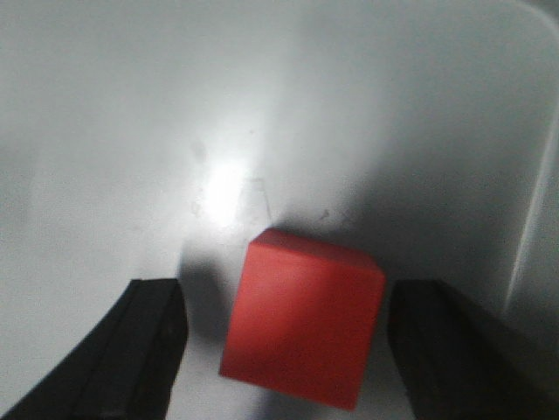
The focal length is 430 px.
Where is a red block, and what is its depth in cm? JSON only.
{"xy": [309, 295], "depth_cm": 10.7}
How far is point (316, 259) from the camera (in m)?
0.107
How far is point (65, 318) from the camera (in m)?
0.157
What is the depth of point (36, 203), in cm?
15.8
